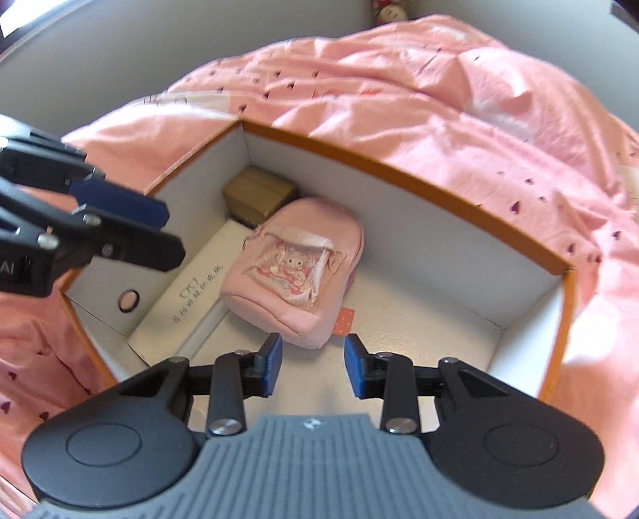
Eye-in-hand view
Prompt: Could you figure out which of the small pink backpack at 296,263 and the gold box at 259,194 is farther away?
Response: The gold box.

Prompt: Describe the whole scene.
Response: An open box with a white inside and an orange-brown rim sits on rumpled pink bedding. Inside it are a small pink bag with a cartoon character on the front, a slim white box with writing, and a small brownish-gold box. Black and blue gripper parts reach in from the bottom and left, and a plain grey wall is behind the bed.

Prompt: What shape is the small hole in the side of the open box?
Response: The hole is round.

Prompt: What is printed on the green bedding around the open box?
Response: The bedding is actually pink, and it has small dark marks printed on it.

